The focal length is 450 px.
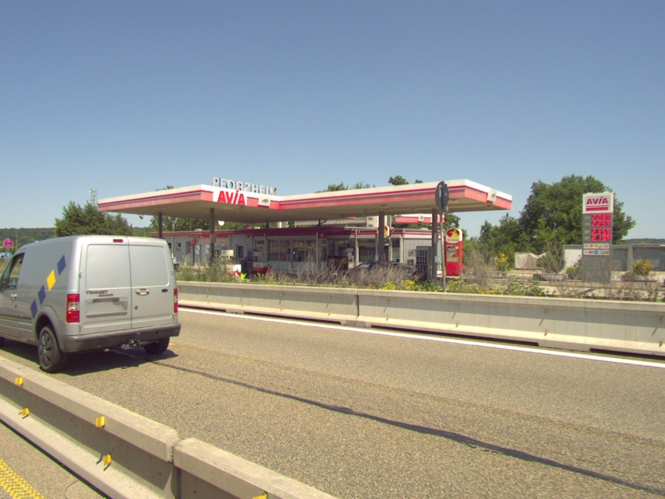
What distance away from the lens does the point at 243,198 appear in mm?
26140

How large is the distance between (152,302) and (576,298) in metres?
7.35

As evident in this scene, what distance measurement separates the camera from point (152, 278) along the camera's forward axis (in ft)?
17.6

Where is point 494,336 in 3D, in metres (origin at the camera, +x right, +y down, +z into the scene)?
(2.84, 1.48, 8.19)

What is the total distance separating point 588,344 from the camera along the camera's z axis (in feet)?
24.2

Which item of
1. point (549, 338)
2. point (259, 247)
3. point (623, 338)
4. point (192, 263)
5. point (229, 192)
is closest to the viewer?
point (192, 263)

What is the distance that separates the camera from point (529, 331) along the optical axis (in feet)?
26.1

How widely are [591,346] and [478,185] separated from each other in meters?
16.6

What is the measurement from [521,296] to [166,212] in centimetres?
2772

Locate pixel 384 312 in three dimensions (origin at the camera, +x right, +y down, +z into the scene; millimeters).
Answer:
(1070, 1289, 9627)

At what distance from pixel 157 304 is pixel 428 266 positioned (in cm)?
2241

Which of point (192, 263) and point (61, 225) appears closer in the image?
point (192, 263)

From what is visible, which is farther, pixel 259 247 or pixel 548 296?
pixel 259 247

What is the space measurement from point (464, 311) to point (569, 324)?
1.70 m

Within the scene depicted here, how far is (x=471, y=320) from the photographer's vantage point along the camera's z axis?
8.55 m

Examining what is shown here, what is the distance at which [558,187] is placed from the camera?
56.9m

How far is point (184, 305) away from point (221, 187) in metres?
20.5

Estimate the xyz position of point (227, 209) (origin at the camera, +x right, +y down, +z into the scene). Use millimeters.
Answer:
(-6770, -2495, 28319)

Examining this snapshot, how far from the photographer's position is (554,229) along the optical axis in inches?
2249

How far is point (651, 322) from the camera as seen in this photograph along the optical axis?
6998 millimetres

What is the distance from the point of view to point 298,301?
11.0 meters

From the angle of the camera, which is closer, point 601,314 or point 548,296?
point 601,314

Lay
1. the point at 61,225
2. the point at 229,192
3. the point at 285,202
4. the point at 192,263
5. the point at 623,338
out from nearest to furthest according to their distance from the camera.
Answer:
1. the point at 192,263
2. the point at 623,338
3. the point at 229,192
4. the point at 285,202
5. the point at 61,225
